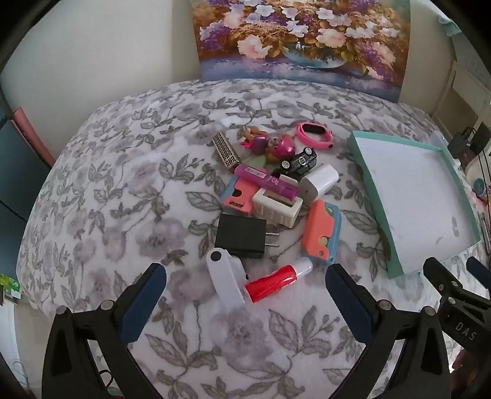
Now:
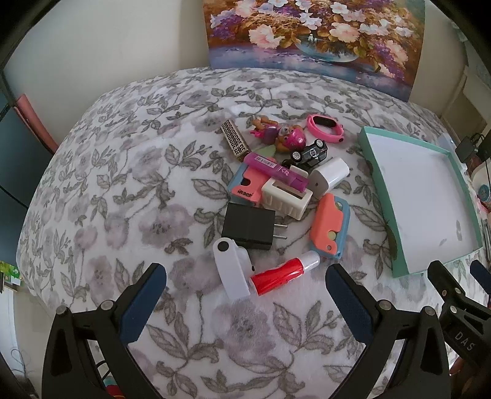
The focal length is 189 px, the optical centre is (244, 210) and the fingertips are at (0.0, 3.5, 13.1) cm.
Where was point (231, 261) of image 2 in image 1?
[224, 270]
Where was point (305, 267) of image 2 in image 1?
[298, 274]
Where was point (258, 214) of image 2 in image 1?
[250, 224]
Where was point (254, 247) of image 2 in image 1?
[248, 256]
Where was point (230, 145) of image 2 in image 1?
[221, 158]
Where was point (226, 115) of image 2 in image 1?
[217, 128]
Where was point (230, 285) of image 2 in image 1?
[224, 294]
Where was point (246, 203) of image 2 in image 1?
[238, 213]
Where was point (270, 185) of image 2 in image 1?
[261, 195]
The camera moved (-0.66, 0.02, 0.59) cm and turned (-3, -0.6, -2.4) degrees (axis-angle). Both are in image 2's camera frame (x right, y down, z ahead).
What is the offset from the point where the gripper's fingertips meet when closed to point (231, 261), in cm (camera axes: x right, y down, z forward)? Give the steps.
Same point in image 1: (224, 270)
Lens distortion: small
Corrected for the turn = (224, 270) rotated by (3, 0.6, 2.4) degrees = (224, 258)
Shift in x = 224 - 231 = -7 px, too small to triangulate
Depth ~ 14.9 cm
Right of the camera = (x - centre x) * depth / focal length = (231 - 244) * 14.9 / 189 = -1.0 cm
Down from the camera = (y - centre y) * depth / focal length = (261 - 210) * 14.9 / 189 = 4.0 cm
From the fingertips = (right, down, depth) - fingertips = (-1.0, 4.0, 14.9) - (0.0, 3.5, 13.1) = (-1.0, 0.5, 1.8) cm
Would closing now pinch that exact spot? no
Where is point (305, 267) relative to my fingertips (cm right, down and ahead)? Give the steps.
Same point in image 1: (298, 274)
Lens distortion: small
Corrected for the turn = (298, 274) rotated by (3, 0.6, 2.4) degrees = (297, 266)
Shift in x = 297 - 305 = -8 px, too small to triangulate
Depth ~ 17.3 cm
Right of the camera ~ 5.9 cm
Down from the camera ~ 5.6 cm
From the fingertips = (right, down, depth) - fingertips = (5.9, 5.6, 17.3) - (0.0, 3.5, 13.1) = (5.9, 2.1, 4.2) cm
Would closing now pinch that exact spot? no
